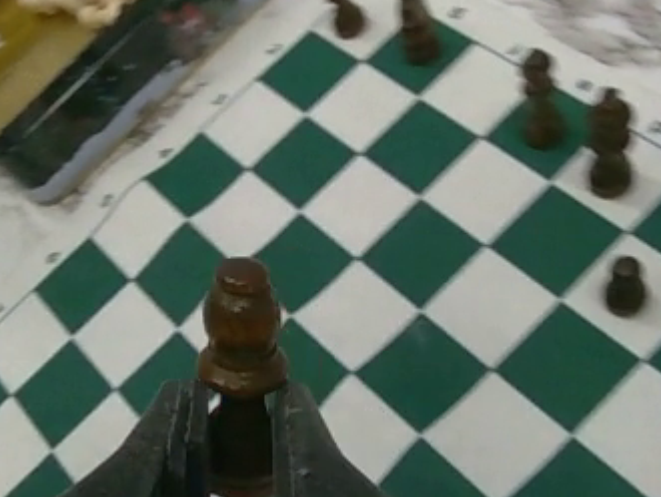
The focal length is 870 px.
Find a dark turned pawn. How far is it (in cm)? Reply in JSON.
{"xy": [243, 363], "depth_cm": 13.8}
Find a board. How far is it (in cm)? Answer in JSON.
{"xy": [527, 411], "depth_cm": 31.1}
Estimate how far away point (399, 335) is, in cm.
34.0
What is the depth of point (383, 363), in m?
0.337
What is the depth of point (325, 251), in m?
0.368
